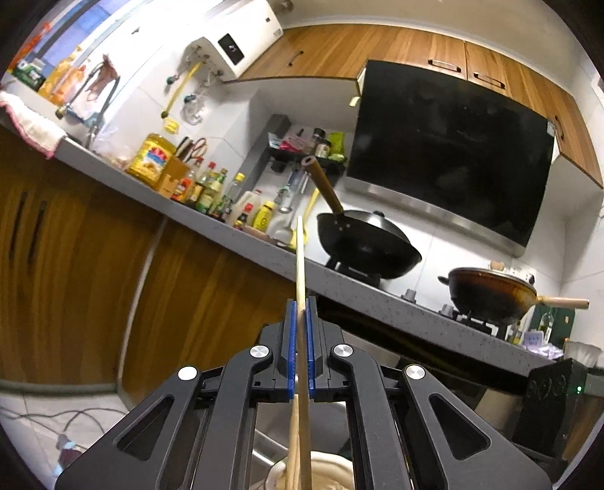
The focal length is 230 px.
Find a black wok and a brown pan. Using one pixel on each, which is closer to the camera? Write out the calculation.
Black wok: at (361, 240), depth ≈ 59.6 cm
Brown pan: at (491, 296), depth ≈ 44.2 cm
Compare the depths: 44.2 < 59.6
Closer: brown pan
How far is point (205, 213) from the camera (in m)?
0.976
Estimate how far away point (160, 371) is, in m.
0.487
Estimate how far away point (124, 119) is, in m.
0.689
